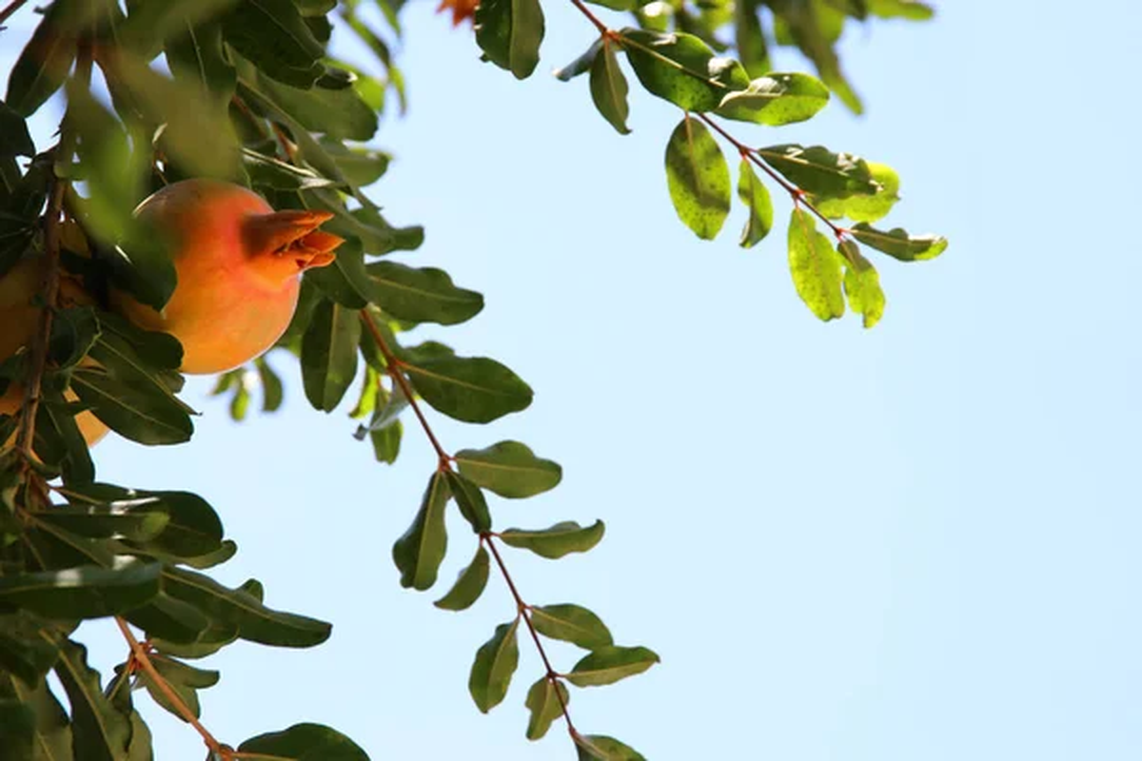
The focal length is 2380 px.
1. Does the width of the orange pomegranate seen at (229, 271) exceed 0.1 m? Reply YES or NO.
NO
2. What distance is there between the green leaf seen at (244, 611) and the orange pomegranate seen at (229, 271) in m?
0.13 m
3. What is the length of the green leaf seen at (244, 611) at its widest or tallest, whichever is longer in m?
0.06 m
